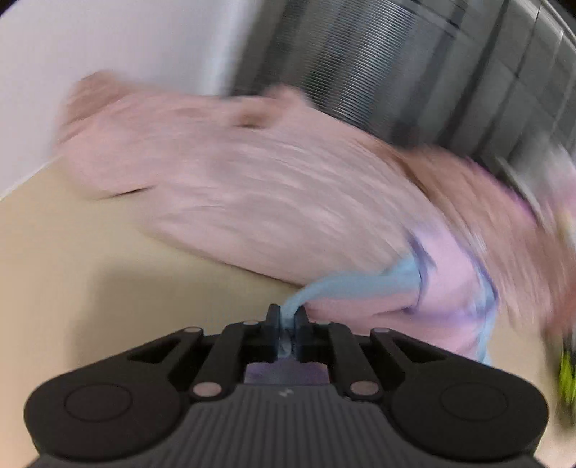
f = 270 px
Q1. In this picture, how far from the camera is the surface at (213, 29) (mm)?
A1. 556mm

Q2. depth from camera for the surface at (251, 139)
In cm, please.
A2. 45.8cm

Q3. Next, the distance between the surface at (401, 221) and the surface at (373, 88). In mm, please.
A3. 458mm

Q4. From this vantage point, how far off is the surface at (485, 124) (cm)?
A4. 62.2cm

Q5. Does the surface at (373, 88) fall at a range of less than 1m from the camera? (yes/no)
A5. yes

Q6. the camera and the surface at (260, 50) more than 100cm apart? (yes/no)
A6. no

